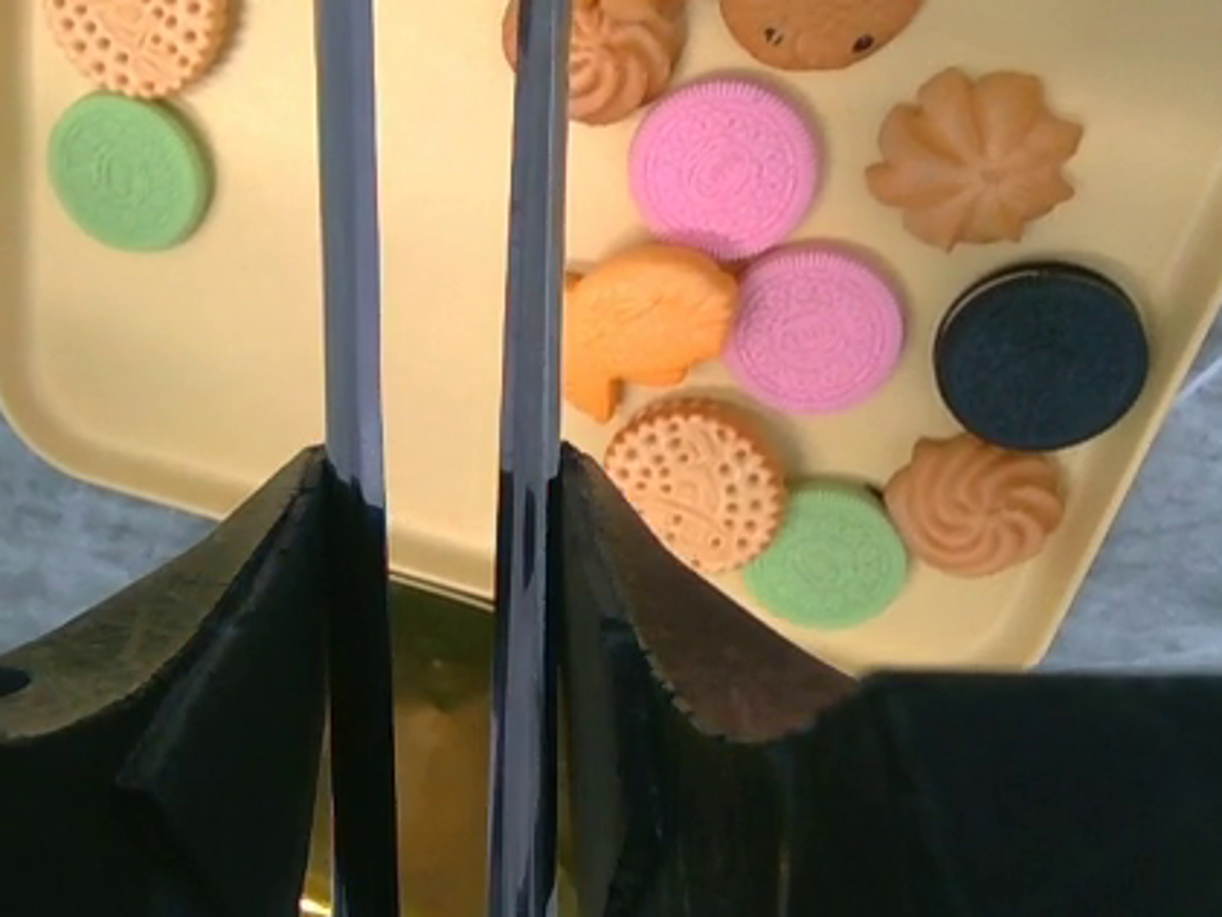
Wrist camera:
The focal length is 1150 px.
Reading this photo right to left, which comes first, the pink disc at pixel [727, 158] or the green disc at pixel [126, 158]?
A. the pink disc
B. the green disc
A

If the items were numbered upward starting from the bottom of the picture, which of the pink disc at pixel [727, 158] or the orange fish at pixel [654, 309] gets the smaller number?
A. the orange fish
B. the pink disc
A

Which of the orange fish or the green disc at pixel [126, 158] would come nearer the other if slid rightward in the camera's view?
A. the green disc
B. the orange fish
A

If this image loads line by line from the bottom up, which of the orange fish or the green disc at pixel [126, 158] appears on screen first?
A. the orange fish
B. the green disc
A

